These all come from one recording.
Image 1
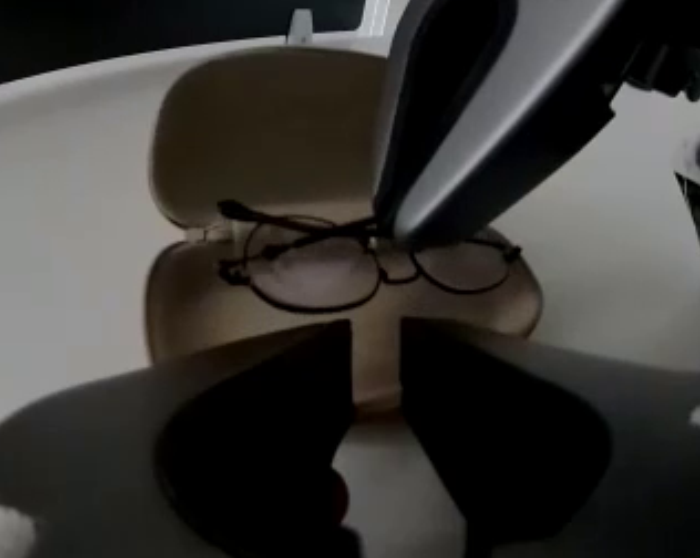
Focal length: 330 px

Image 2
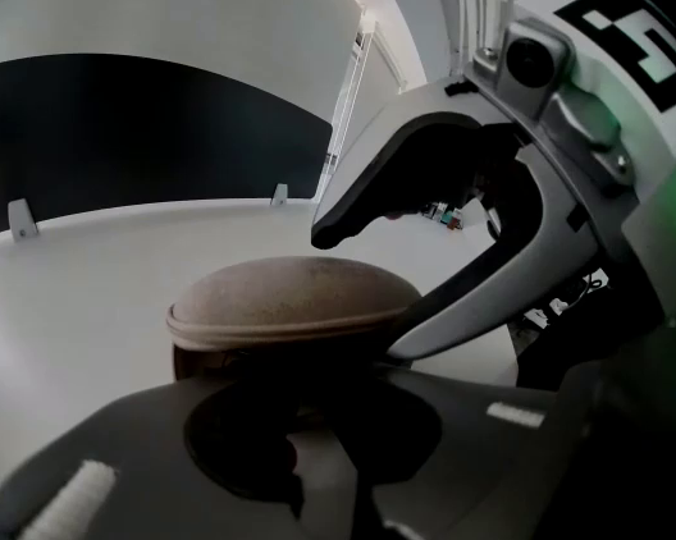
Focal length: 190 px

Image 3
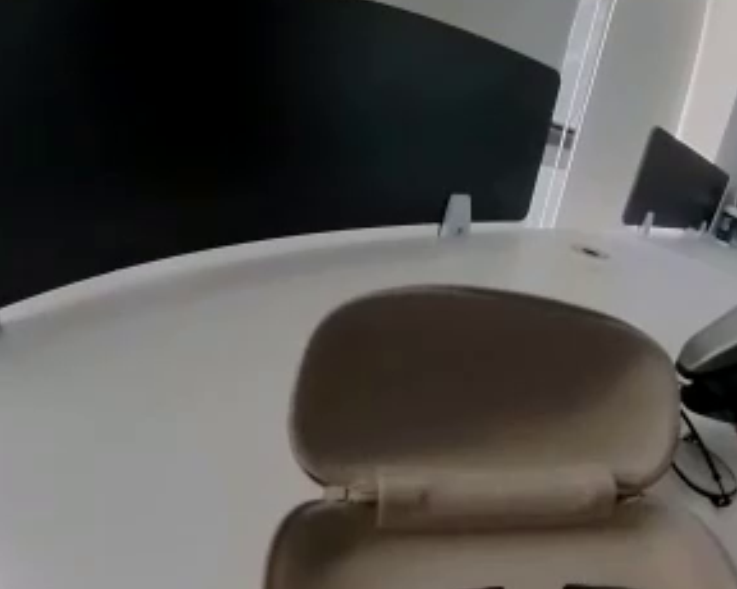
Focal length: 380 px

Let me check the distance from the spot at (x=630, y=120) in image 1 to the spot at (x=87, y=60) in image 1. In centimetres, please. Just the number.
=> 93.7
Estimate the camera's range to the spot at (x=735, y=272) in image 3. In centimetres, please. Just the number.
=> 68.0
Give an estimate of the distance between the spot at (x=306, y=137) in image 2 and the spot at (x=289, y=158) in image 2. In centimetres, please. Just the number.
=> 7.7
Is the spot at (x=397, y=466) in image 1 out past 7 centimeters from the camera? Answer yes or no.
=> Yes
